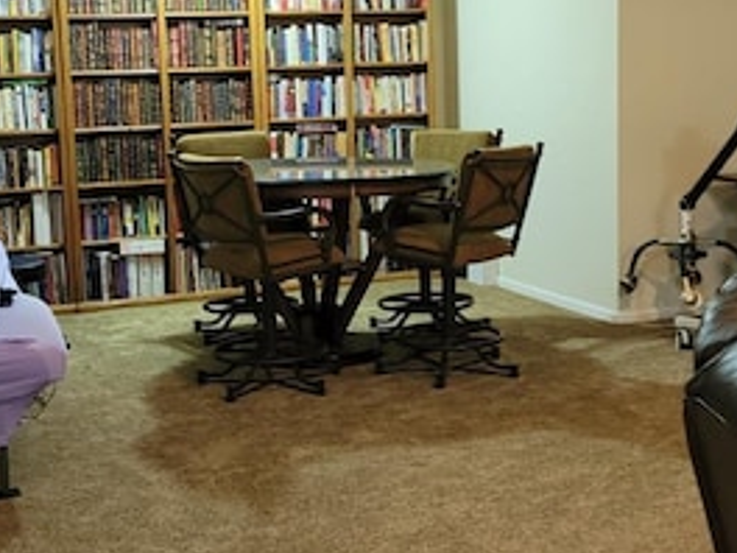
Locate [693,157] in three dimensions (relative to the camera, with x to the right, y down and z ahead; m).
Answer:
(1.53, -0.56, 5.70)

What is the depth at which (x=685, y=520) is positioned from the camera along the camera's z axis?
3291 millimetres

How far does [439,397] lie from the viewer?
15.0ft

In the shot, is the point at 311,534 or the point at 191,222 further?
the point at 191,222

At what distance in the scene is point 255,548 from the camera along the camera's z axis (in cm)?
323

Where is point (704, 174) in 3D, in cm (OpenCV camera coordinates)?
(146, -44, 528)

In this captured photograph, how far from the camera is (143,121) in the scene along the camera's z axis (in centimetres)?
648

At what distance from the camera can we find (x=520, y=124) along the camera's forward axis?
253 inches

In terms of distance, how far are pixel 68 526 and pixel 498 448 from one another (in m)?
1.36

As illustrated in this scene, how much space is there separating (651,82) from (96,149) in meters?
2.86

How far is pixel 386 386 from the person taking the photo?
4.74m

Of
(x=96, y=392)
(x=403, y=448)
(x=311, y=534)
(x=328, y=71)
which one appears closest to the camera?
(x=311, y=534)

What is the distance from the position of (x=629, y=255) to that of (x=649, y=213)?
0.71 ft

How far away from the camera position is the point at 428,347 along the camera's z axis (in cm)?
521

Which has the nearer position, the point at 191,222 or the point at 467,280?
the point at 191,222

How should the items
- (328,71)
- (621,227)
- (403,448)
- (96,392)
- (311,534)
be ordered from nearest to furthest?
(311,534) → (403,448) → (96,392) → (621,227) → (328,71)

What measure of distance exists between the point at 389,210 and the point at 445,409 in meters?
1.17

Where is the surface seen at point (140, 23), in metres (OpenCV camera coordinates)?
(-1.18, -1.32, 6.40)

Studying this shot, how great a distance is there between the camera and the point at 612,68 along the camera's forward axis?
18.2 ft

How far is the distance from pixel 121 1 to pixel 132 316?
1.63m

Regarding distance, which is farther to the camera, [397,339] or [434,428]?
[397,339]

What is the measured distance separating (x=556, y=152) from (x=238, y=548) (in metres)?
3.43

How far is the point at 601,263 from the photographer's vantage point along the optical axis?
5805 mm
